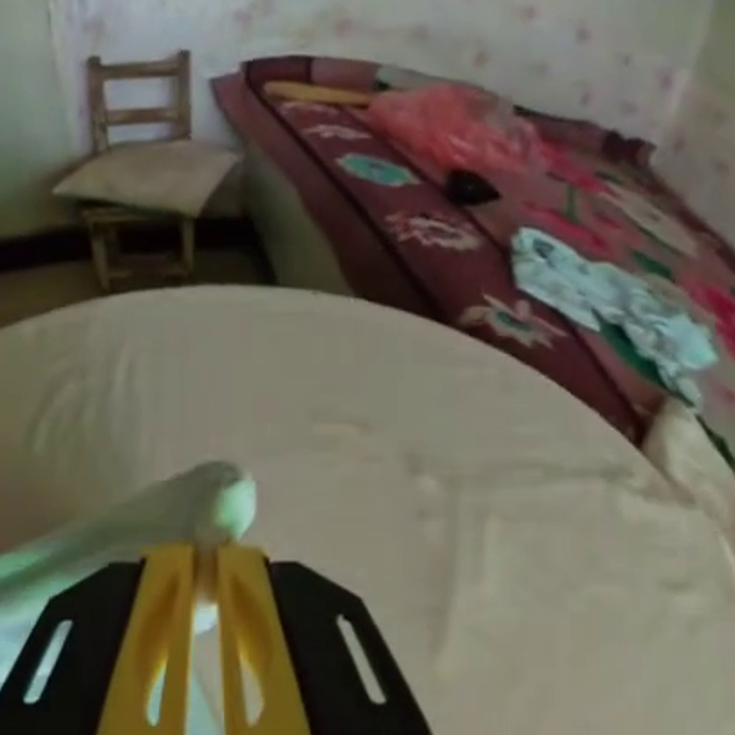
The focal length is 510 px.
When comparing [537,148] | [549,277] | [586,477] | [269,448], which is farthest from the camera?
[537,148]

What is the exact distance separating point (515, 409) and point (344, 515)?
261mm

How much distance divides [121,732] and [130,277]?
76.43 inches

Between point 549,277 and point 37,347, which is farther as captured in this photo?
point 549,277

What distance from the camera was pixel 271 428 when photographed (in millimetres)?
449

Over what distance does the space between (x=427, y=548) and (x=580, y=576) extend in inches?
6.11

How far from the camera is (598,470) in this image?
21.36 inches

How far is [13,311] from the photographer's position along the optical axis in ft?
5.342

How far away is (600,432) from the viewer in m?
0.593

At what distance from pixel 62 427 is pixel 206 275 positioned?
1.563 m

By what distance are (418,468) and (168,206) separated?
1301mm

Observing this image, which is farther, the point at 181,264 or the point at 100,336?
the point at 181,264

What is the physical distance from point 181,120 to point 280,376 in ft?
5.472

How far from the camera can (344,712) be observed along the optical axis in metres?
0.066

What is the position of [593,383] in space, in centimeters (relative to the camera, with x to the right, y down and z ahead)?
(34.4, 0.5, 77.6)

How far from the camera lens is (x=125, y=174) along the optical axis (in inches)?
58.72

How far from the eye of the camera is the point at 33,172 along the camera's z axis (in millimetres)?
1701

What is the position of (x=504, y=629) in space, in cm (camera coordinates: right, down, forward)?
(11.9, 19.2, 36.6)

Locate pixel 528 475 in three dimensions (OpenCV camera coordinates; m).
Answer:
(0.161, 0.096, 0.499)

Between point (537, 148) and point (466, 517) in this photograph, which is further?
point (537, 148)

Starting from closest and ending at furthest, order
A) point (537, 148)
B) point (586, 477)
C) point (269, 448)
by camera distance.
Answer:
point (269, 448), point (586, 477), point (537, 148)

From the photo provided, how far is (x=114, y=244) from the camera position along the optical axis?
176.6 cm

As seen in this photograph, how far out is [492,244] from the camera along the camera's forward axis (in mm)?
1036
